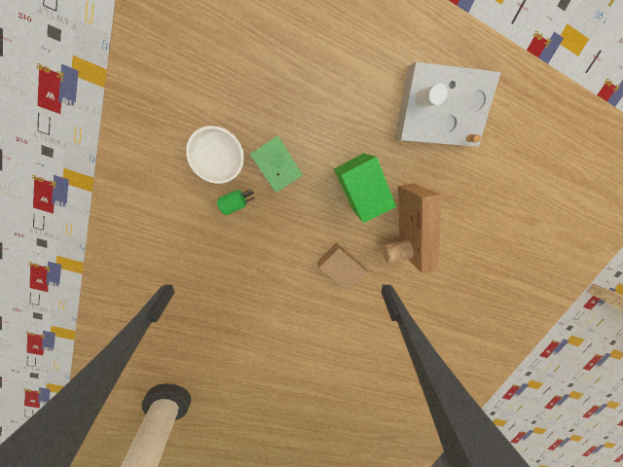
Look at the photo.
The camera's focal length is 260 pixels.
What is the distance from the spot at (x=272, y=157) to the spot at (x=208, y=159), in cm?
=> 9 cm.
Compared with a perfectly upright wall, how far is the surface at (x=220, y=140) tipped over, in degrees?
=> 90°.
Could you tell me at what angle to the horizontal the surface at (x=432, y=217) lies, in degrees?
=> 0°.
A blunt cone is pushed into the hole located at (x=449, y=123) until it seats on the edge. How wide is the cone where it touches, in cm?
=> 2 cm.
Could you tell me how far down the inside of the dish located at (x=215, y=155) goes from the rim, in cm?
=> 2 cm.
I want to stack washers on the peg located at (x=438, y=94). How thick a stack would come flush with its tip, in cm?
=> 4 cm.
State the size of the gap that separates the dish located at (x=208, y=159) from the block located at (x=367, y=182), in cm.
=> 13 cm.
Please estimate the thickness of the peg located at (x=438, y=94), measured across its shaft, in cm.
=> 2 cm.
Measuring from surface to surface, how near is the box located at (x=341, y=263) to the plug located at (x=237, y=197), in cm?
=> 15 cm.
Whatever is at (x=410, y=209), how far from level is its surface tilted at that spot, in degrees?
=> 90°.
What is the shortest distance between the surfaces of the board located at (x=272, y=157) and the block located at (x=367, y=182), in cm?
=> 5 cm.
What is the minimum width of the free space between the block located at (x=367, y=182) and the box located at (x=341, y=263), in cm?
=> 6 cm.
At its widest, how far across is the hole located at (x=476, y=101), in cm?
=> 3 cm.
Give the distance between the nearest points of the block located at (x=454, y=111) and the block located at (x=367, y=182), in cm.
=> 5 cm.
